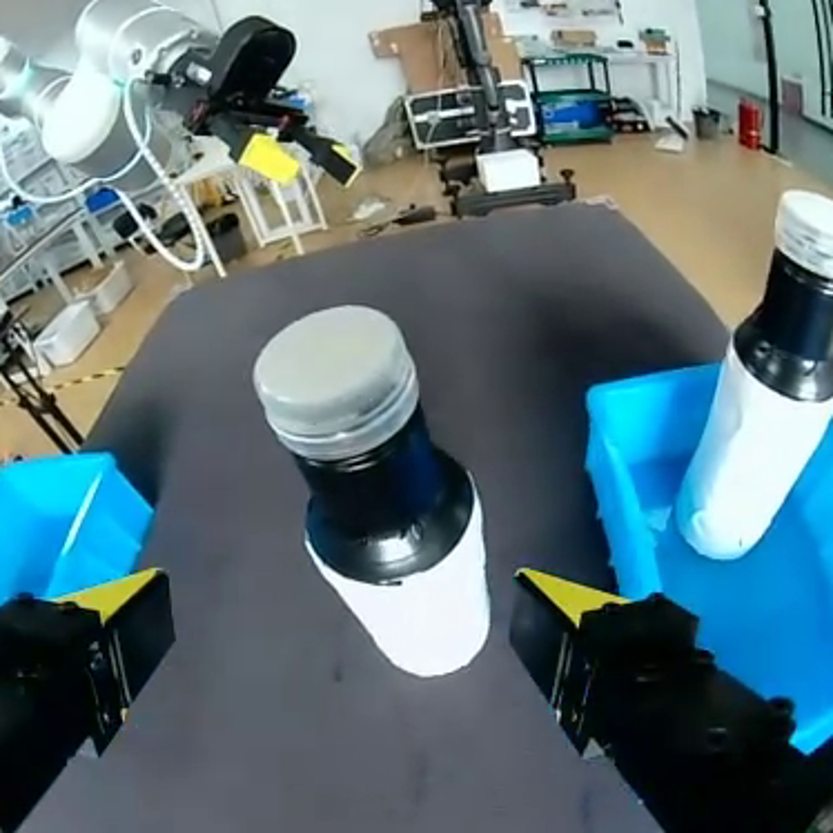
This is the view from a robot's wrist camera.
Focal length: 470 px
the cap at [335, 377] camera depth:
111 mm
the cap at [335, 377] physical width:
37 mm
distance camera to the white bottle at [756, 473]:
162 mm
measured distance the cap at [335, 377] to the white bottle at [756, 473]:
200 mm
